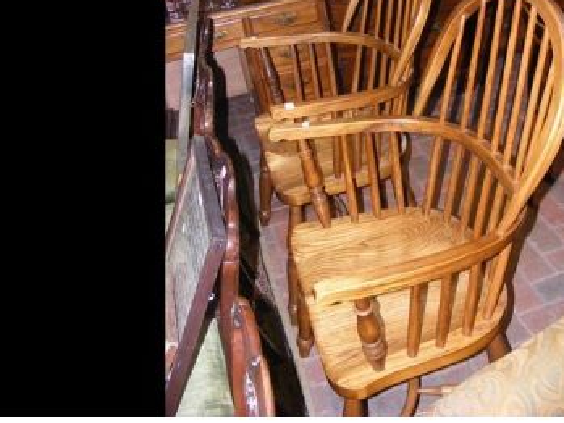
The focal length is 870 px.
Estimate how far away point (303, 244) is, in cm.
170.3
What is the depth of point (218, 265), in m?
1.217
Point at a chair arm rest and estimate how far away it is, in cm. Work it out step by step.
Position in the image: (398, 128)
Opposite edges: (275, 125), (511, 173)
Span in pixels = √((511 − 275)² + (173 − 125)²) = 241 px
Actual span ≈ 45.3 cm
Distance = focal length × actual span / span in pixels = 870 × 45.3 / 241 = 163.5 cm
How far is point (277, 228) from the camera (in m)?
2.479
